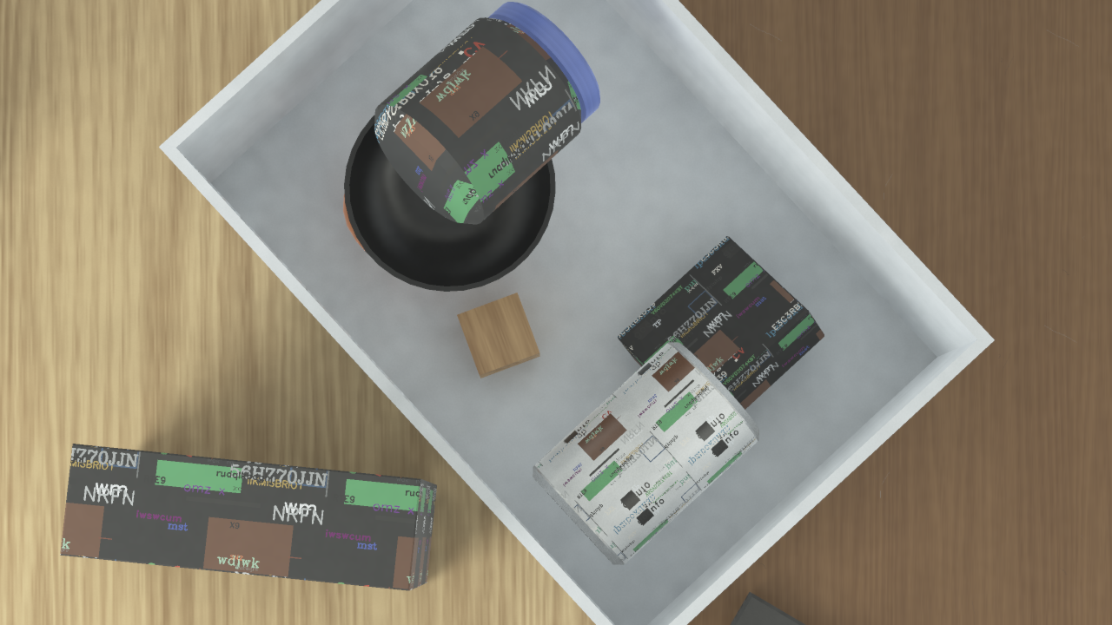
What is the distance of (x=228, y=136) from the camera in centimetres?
170.7

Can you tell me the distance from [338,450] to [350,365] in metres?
0.05

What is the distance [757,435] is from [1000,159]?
258 millimetres

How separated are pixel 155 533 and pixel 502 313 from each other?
0.28 meters

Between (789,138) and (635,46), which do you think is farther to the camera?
(635,46)

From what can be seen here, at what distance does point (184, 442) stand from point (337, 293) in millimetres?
126

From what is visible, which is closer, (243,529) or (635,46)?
(243,529)

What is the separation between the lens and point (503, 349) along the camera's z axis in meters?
1.74

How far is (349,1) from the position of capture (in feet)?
5.41

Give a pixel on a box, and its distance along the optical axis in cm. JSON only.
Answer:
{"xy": [728, 323], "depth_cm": 173.0}

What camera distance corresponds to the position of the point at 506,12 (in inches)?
63.91

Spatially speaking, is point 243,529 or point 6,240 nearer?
point 243,529

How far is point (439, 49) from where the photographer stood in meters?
1.79

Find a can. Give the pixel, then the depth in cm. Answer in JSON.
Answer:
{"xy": [646, 452], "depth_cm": 163.3}

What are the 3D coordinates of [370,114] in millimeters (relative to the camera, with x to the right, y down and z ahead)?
(-110, -118, 1789)

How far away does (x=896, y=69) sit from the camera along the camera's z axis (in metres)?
1.80

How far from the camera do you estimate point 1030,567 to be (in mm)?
1777

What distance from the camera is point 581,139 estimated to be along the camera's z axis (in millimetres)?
1789

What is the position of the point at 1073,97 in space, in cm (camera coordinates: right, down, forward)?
(30.9, -12.8, 179.7)
